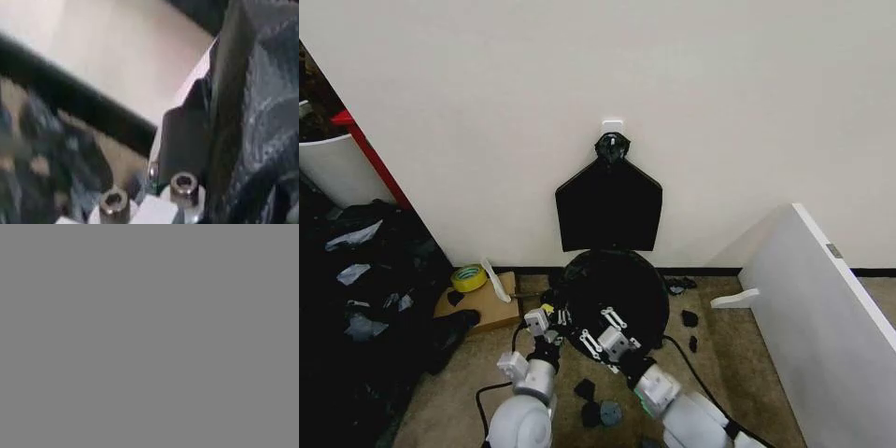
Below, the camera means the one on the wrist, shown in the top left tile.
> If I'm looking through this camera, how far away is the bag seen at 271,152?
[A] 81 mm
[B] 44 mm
A
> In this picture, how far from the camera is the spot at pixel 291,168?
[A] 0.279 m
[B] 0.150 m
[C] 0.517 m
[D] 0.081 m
D
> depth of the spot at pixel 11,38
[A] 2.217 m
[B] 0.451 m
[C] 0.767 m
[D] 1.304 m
B
